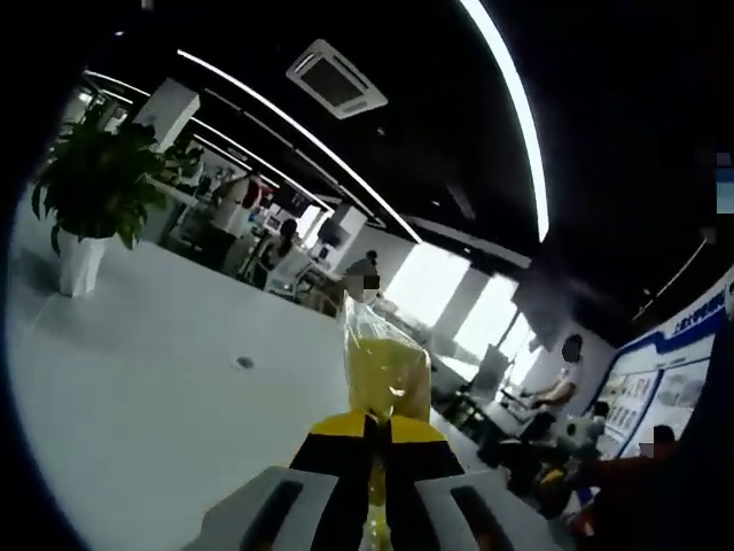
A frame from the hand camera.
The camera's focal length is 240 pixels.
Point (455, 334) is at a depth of 4.32 meters.
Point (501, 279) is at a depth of 4.25 meters.
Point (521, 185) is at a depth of 2.23 meters.
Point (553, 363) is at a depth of 3.13 meters.
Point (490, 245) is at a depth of 3.78 meters.
